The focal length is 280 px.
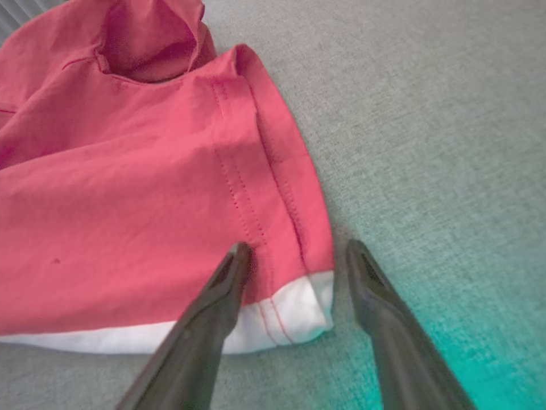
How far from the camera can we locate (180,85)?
157 mm

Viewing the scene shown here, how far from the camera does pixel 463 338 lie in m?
0.07

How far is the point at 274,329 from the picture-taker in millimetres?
88

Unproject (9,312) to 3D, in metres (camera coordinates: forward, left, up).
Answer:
(0.117, 0.110, -0.045)

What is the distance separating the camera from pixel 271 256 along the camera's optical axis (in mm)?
100

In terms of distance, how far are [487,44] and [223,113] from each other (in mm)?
122

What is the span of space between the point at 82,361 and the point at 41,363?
0.02 m

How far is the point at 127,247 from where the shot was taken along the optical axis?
0.12 m

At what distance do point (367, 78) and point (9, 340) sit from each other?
19.3 centimetres

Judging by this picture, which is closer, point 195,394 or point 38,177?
point 195,394

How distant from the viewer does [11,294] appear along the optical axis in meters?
0.12

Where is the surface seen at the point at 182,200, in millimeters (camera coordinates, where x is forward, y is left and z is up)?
(116, 36, 2)

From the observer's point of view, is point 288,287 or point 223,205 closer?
point 288,287

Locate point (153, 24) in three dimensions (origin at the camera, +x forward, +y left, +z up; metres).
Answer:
(0.159, 0.063, 0.096)

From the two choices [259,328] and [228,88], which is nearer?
[259,328]

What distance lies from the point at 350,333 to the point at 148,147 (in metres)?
0.12

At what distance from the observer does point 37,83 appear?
0.17 metres

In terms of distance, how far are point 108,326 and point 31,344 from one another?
3.9 centimetres

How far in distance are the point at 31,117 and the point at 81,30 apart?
0.06 m

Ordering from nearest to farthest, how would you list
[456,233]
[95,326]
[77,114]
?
[456,233] < [95,326] < [77,114]

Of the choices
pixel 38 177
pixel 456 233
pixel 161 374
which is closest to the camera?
pixel 161 374

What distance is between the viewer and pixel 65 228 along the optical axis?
0.414 ft

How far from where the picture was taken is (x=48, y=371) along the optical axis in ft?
0.34
